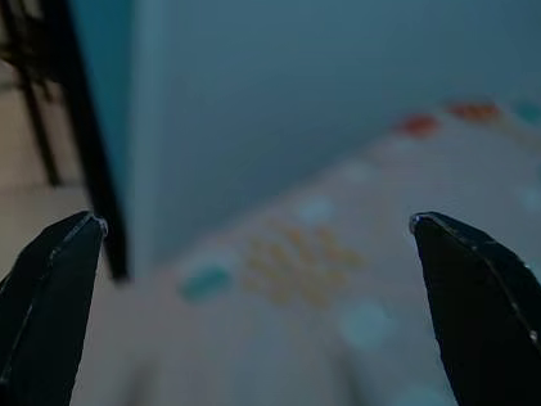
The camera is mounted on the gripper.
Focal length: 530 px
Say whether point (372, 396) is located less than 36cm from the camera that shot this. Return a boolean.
true
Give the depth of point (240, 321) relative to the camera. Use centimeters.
23.1cm
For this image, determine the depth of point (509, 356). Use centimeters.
8.0cm
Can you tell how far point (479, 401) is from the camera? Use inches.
3.4in
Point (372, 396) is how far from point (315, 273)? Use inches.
2.6in
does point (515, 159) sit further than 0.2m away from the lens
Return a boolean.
true
